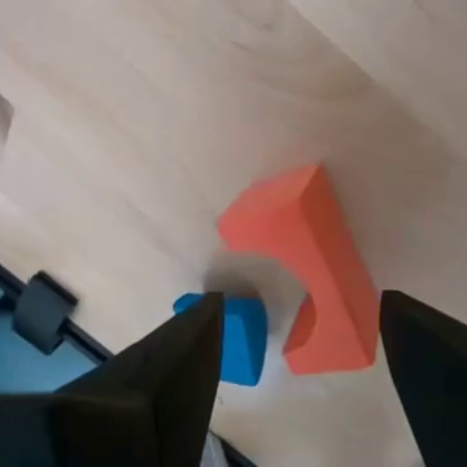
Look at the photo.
**After turning the printed photo 360 degrees, which side of the blue block located at (239, 340) is the red-orange arch block located at (311, 260) on, left or right?
[A] right
[B] left**
A

**Cutting the print down the middle and keeping only the left piece, would you still have most of the red-orange arch block located at (311, 260)?
[A] yes
[B] no**
B

**Reading the picture as a north-up map, is the red-orange arch block located at (311, 260) further north than the blue block located at (239, 340)?
[A] yes
[B] no**
A

